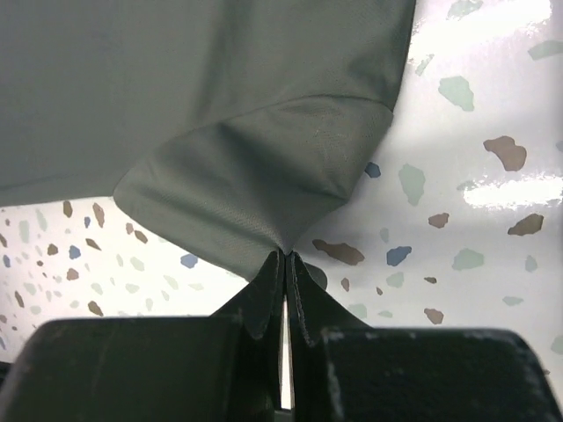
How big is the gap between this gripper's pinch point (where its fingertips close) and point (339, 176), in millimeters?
58

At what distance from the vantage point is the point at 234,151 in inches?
7.87

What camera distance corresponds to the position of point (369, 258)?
0.645 feet

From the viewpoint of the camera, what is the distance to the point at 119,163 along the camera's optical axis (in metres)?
0.252

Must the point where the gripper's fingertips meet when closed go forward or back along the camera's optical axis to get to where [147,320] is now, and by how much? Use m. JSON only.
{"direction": "back", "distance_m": 0.116}

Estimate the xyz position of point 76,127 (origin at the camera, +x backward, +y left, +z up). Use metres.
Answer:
(-0.260, 0.161, 0.068)

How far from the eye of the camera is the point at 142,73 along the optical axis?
22.0 cm

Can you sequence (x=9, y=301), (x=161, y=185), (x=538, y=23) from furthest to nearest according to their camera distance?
(x=9, y=301)
(x=161, y=185)
(x=538, y=23)

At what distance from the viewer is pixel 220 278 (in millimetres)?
247

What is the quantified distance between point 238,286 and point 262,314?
16.7 cm

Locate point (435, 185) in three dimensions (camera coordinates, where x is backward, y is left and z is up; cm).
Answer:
(-17.1, -7.3, 1.5)

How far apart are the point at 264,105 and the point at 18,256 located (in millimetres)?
328

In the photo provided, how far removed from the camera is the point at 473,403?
29mm

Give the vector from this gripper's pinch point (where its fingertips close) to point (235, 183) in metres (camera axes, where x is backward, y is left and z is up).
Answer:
(-0.044, 0.028, 0.036)

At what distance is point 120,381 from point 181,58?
8.28 inches

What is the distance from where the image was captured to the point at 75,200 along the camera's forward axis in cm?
29.0

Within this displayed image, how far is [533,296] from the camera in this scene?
167 mm

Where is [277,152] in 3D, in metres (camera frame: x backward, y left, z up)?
(-0.193, 0.006, 0.036)

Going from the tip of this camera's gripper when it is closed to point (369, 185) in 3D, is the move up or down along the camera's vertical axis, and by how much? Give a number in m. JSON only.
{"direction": "up", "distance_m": 0.035}

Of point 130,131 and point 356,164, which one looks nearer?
point 356,164

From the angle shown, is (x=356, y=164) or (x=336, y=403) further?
(x=356, y=164)

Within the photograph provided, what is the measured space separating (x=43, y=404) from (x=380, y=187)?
171 millimetres

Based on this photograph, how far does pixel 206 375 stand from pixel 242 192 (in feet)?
0.537

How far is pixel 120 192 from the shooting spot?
24.5 cm

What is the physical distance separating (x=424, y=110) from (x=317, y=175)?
0.200ft

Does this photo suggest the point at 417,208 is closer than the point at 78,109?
Yes

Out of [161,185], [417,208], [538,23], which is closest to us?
[538,23]
